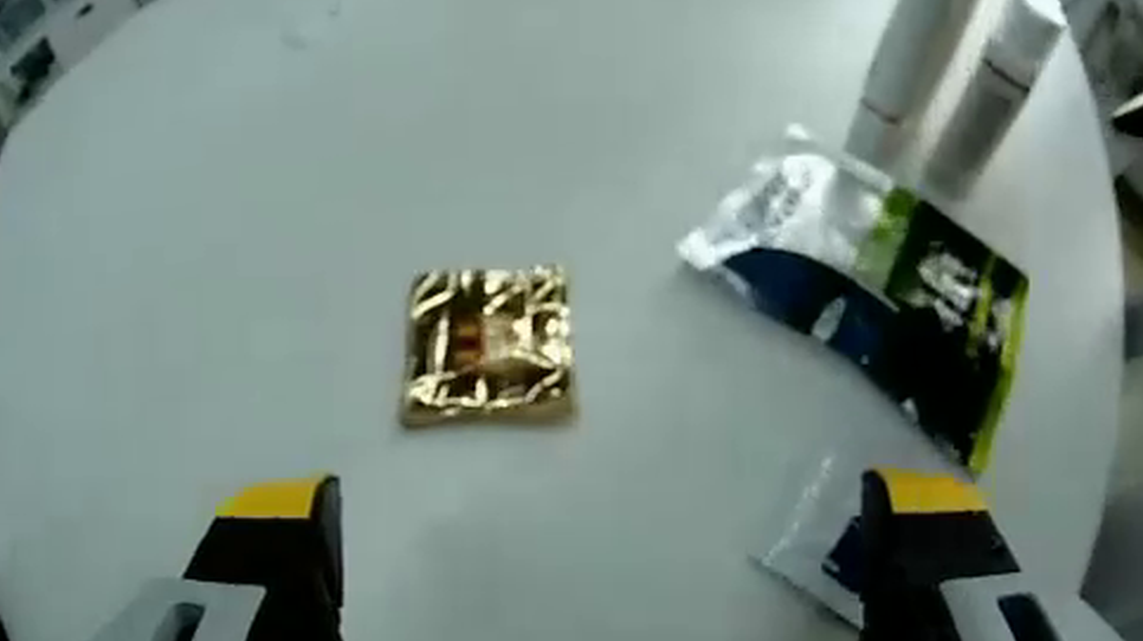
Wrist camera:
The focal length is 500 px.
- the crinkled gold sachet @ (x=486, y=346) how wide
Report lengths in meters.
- 0.061 meters, roughly.
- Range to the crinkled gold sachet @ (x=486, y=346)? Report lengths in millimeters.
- Close to 177 millimeters.
